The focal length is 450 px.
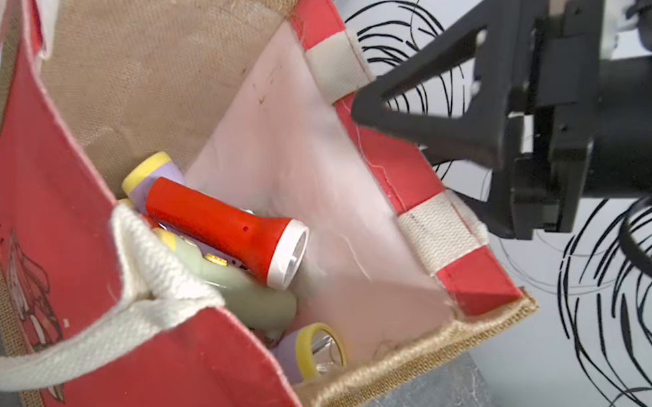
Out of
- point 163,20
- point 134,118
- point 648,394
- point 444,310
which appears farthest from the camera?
point 648,394

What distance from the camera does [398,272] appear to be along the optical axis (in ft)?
0.925

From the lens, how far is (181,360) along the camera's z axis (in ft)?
0.449

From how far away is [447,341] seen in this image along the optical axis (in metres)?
0.205

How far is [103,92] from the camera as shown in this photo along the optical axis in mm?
297

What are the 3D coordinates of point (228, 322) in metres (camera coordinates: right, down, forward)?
(-0.027, 0.031, 0.119)

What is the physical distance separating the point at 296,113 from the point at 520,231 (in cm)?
16.6

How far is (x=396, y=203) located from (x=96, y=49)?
20.3cm

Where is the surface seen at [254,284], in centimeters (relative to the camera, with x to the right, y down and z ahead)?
(-5.0, 5.4, 30.0)

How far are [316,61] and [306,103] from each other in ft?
0.085

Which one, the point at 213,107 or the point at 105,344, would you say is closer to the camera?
the point at 105,344

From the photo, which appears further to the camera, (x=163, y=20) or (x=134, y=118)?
(x=134, y=118)

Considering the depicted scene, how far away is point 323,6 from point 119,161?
0.186m

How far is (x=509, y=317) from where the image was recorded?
0.233 metres

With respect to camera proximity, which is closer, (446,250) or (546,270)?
(446,250)

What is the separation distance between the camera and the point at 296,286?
12.64 inches

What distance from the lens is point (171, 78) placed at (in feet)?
1.051

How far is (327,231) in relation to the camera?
311mm

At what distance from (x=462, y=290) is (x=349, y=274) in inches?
2.87

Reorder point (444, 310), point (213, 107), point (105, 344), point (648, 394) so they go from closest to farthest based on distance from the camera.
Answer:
point (105, 344) < point (444, 310) < point (213, 107) < point (648, 394)

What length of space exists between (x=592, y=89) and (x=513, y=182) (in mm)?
54

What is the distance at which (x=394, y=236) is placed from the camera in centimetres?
28.6

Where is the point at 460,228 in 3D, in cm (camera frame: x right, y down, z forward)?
(7.6, 1.6, 27.2)
